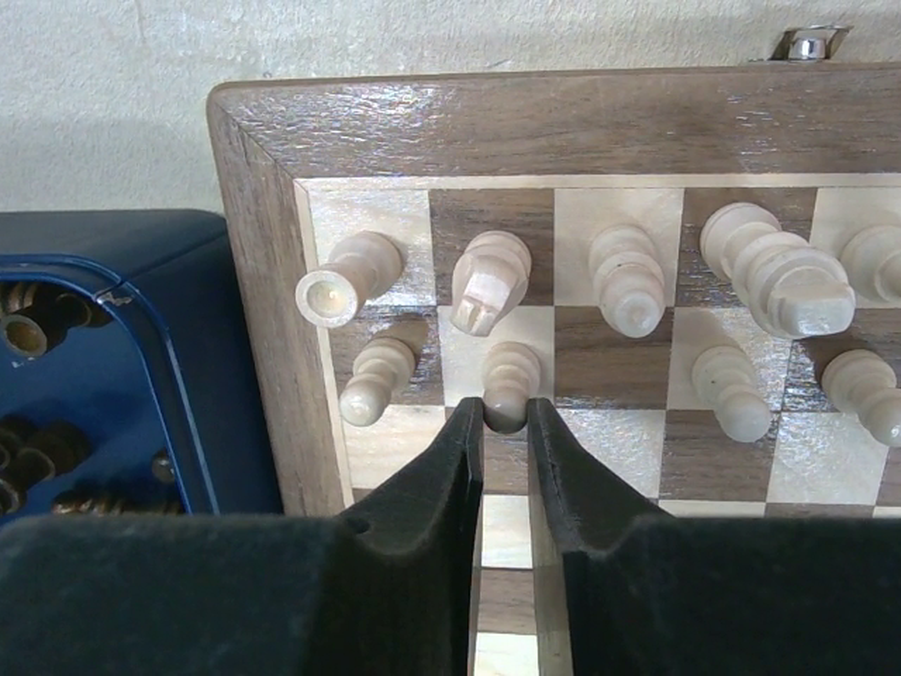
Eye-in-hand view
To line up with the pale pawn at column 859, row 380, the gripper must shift right.
